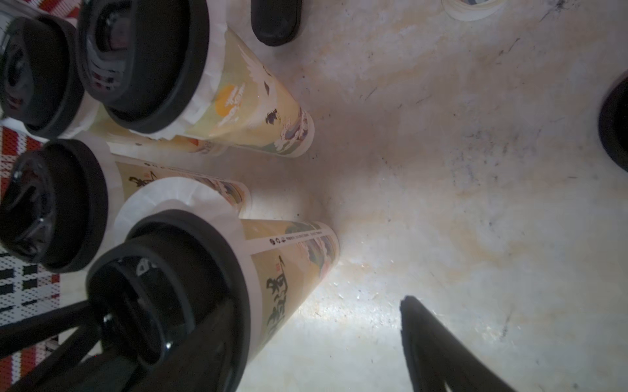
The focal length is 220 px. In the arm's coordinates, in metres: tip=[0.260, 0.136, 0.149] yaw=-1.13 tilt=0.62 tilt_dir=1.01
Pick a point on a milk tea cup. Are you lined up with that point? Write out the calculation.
Milk tea cup: pixel (292, 278)
Going straight down, the gripper lands at: (367, 250)
Offset right in the picture ≈ -0.027 m
Offset up in the picture ≈ 0.005 m, ignoring height (the point only appears below the landing spot because of the viewpoint)
Picture right, in the arm's axes = (cos(yaw), sin(yaw)) = (cos(-1.13), sin(-1.13)) = (0.427, -0.904)
Picture up, in the arm's axes = (-sin(yaw), cos(yaw)) = (0.904, 0.427)
Move = offset right × picture right + offset up × picture up = -0.027 × (0.427, -0.904) + 0.005 × (0.904, 0.427) = (-0.007, 0.027) m
New position = tip + move = (0.260, 0.136) + (-0.007, 0.027) = (0.253, 0.163) m
Distance to move = √((-0.007)² + 0.027²) = 0.028 m
Lined up (within 0.02 m)? 0.028 ≥ 0.02, so no
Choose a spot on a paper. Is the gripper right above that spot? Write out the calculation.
Paper: pixel (176, 200)
Going straight down, the gripper lands at: (367, 250)
Offset right in the picture ≈ -0.065 m
Offset up in the picture ≈ 0.047 m
Picture right, in the arm's axes = (cos(yaw), sin(yaw)) = (cos(-1.13), sin(-1.13)) = (0.427, -0.904)
Picture up, in the arm's axes = (-sin(yaw), cos(yaw)) = (0.904, 0.427)
Move = offset right × picture right + offset up × picture up = -0.065 × (0.427, -0.904) + 0.047 × (0.904, 0.427) = (0.015, 0.079) m
New position = tip + move = (0.260, 0.136) + (0.015, 0.079) = (0.275, 0.215) m
Distance to move = √(0.015² + 0.079²) = 0.080 m
Lined up (within 0.02 m)? 0.080 ≥ 0.02, so no
